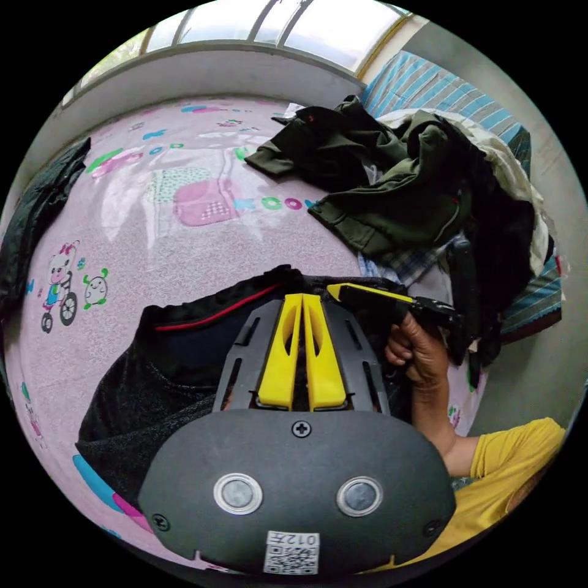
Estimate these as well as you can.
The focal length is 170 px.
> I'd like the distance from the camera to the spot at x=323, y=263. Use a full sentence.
The depth of the spot at x=323, y=263 is 25.5 cm.
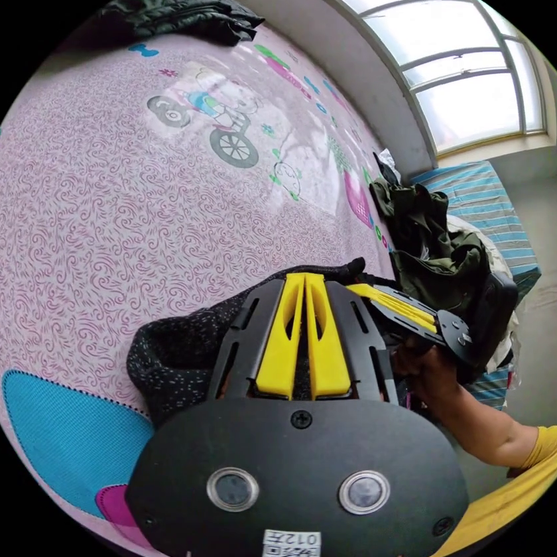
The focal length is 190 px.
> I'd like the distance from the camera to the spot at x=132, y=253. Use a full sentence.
The depth of the spot at x=132, y=253 is 8.6 cm.
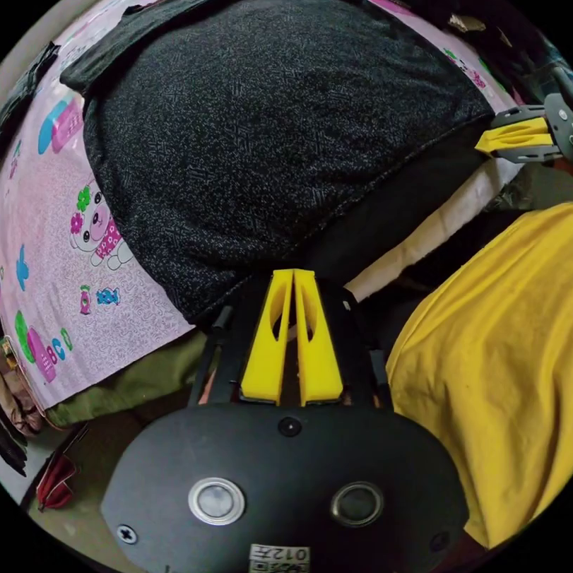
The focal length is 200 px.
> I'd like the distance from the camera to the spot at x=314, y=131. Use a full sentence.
The depth of the spot at x=314, y=131 is 12.0 cm.
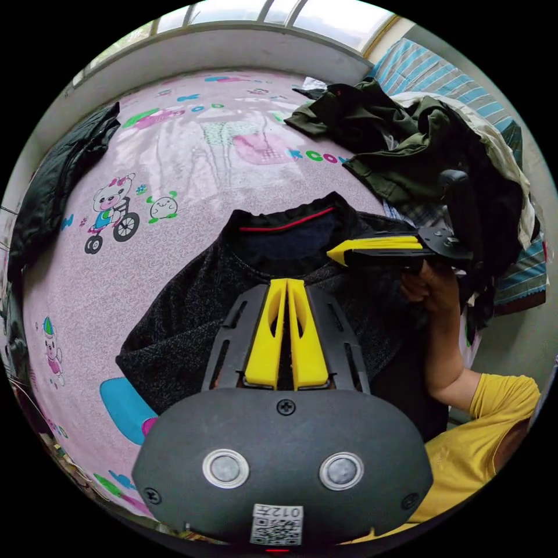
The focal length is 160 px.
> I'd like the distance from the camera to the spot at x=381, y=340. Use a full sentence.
The depth of the spot at x=381, y=340 is 18.5 cm.
